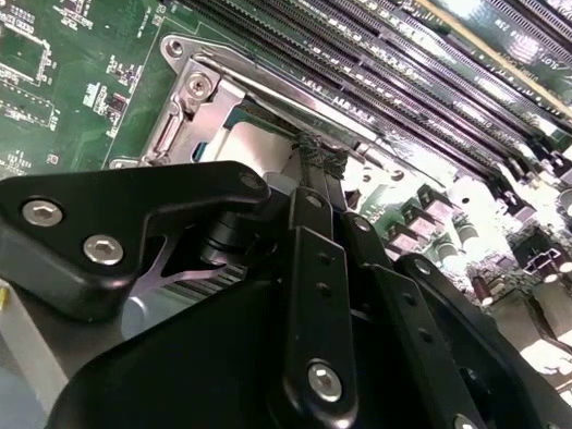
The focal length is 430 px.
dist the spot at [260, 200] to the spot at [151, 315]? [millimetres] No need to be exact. Approx. 124 millimeters
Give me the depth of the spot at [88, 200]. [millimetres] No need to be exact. Approx. 81 millimeters
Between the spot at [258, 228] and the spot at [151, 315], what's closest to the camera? The spot at [258, 228]
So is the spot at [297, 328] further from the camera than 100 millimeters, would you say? No
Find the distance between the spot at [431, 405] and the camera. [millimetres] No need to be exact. Approx. 68 millimeters
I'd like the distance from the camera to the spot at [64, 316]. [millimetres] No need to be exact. Approx. 71 millimeters
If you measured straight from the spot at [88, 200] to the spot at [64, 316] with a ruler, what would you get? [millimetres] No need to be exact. Approx. 22 millimeters
